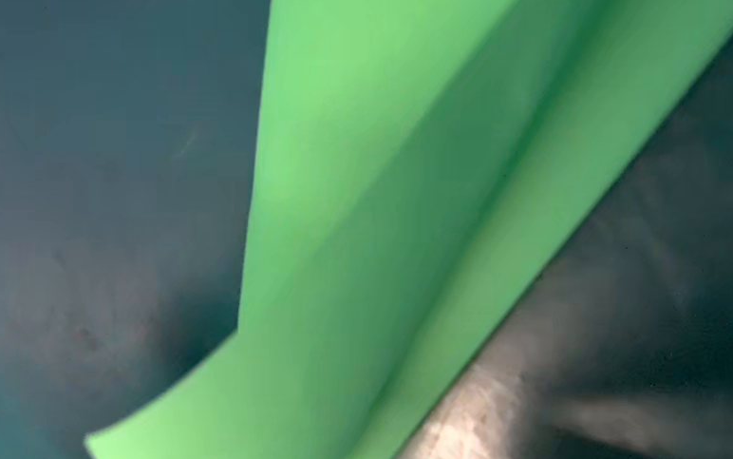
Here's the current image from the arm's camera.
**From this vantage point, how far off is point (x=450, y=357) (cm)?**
11.3cm

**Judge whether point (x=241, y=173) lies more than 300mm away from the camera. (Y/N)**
N

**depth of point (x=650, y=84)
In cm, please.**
9.5cm

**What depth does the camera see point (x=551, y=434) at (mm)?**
108mm

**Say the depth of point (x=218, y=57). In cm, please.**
13.4cm

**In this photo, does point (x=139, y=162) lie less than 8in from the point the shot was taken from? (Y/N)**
Y

